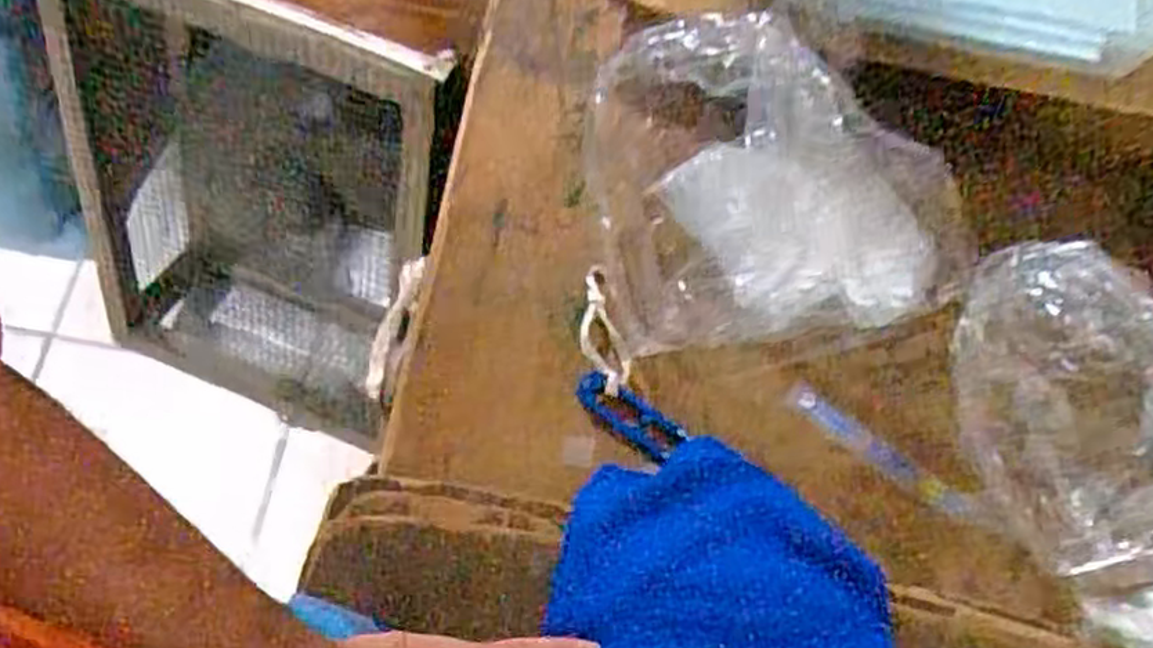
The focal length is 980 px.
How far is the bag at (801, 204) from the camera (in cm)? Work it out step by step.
Opposite edges: (585, 182), (956, 184)
Physical span ≈ 22.7 cm
Span in the image = √((956 - 585)² + (184 - 182)²) = 371 px
Distance = focal length · physical span / span in the image = 980 · 22.7 / 371 = 60.0 cm
